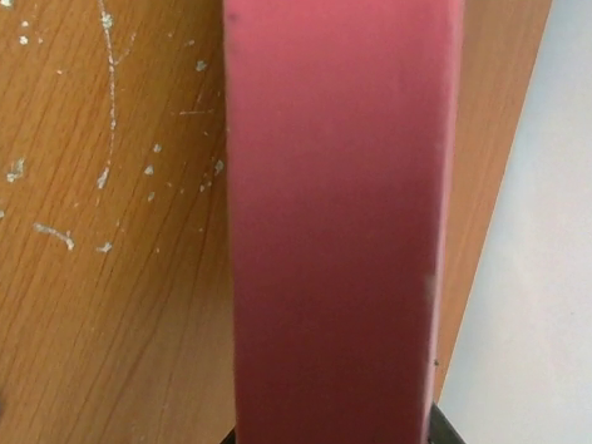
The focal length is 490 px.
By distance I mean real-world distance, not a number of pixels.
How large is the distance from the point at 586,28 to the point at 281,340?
0.691m

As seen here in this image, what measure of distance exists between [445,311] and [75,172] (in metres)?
0.413

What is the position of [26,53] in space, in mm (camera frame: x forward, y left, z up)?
(219, 113, 71)

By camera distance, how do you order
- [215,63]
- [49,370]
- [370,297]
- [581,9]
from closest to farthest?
[370,297] < [49,370] < [215,63] < [581,9]

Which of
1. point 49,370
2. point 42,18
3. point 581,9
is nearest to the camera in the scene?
point 42,18

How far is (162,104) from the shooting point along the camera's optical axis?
264mm

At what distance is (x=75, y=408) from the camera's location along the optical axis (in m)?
0.254

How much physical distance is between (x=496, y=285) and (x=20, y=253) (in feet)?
1.674

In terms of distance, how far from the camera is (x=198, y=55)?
27.4 cm

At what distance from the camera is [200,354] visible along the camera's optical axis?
304 millimetres

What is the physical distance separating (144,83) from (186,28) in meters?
0.039

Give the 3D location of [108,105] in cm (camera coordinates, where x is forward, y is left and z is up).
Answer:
(24.5, 8.9, 5.5)

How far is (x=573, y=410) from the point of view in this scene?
1.586 ft

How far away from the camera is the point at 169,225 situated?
10.91 inches

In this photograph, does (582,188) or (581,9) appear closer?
(582,188)

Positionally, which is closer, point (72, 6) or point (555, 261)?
point (72, 6)

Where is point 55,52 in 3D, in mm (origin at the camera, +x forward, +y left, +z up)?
(226, 105, 74)

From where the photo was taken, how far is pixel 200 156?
0.284 m

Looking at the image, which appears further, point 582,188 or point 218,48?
point 582,188

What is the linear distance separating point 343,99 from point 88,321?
236mm

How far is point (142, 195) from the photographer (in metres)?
0.264

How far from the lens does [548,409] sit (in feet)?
1.641

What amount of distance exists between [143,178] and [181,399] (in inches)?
5.32
